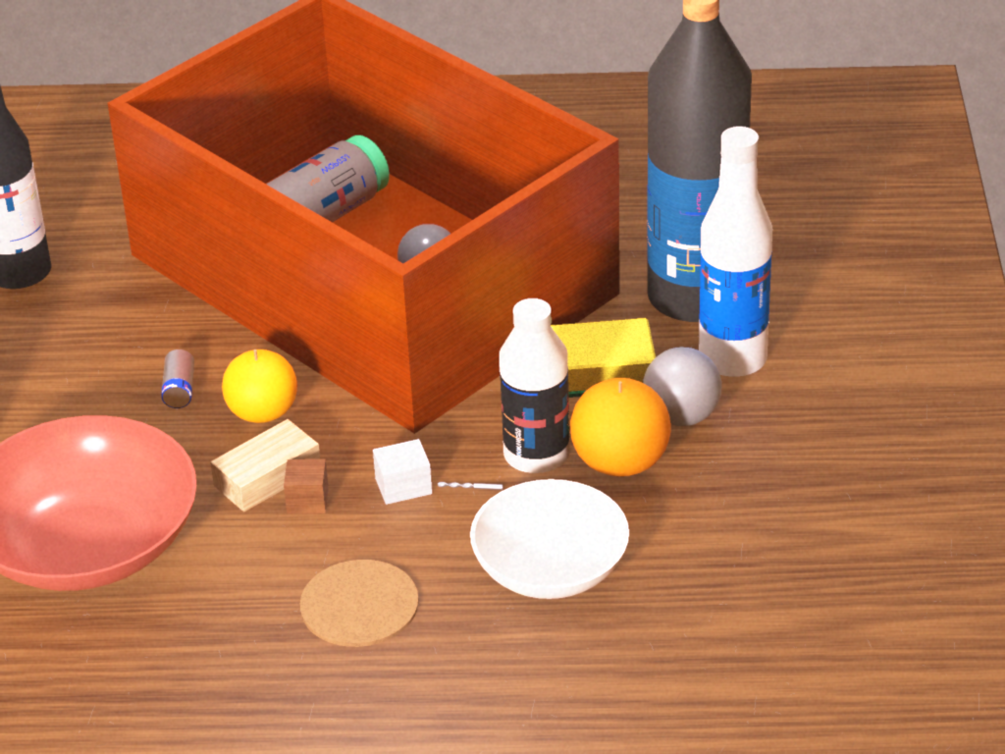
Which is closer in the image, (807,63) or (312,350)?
(312,350)

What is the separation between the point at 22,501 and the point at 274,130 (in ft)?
1.662

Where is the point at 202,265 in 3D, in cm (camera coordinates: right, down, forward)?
(-27.0, -10.0, 228.7)

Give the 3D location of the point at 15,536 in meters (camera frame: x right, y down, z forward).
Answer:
(-0.398, 0.130, 2.071)

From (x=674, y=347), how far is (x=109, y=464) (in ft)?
1.661

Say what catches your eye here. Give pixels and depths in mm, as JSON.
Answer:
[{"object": "block", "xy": [261, 464], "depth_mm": 2098}, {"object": "bottle", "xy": [689, 148], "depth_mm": 2151}]

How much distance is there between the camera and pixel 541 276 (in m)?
2.201

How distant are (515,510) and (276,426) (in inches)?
8.88

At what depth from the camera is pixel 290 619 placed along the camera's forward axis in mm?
2000

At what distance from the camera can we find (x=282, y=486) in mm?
2112

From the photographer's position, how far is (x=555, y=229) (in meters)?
2.186

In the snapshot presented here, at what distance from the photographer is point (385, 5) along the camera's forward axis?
13.811 feet

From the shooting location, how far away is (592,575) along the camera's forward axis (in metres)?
2.016

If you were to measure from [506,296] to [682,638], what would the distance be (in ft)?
1.207

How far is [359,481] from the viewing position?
6.959ft

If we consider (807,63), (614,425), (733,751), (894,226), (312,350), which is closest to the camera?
(733,751)

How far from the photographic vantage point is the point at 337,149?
7.817 ft

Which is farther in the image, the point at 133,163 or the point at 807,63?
the point at 807,63
